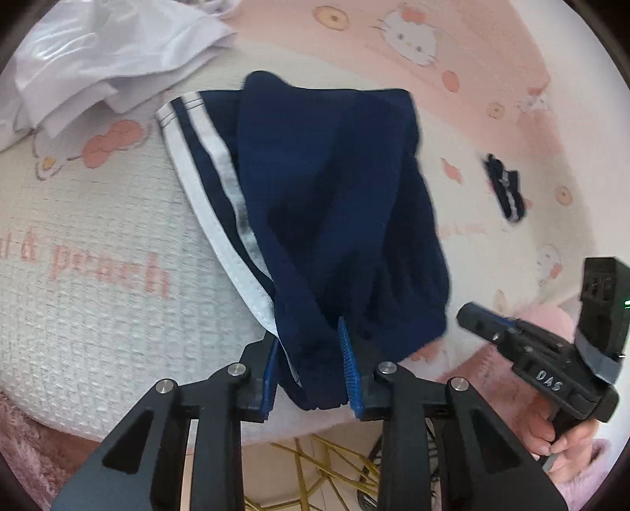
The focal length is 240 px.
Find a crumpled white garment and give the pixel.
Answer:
[99,63]

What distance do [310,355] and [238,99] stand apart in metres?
0.193

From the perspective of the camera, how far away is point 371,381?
72 millimetres

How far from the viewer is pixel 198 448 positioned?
0.138 ft

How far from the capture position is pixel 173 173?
13.8cm

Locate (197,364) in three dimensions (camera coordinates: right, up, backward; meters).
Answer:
(-0.065, -0.058, -0.119)

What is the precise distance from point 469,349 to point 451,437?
242mm

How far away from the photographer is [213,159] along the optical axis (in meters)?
0.138

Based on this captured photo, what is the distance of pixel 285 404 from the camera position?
0.441 ft

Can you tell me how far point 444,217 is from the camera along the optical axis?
264mm

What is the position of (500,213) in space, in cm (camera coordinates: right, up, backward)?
(39.5, 10.5, -38.4)

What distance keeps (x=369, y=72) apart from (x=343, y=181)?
0.305 metres

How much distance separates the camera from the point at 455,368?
0.705ft

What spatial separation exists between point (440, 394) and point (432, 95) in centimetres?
56.3

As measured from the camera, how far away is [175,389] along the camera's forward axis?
6.0cm
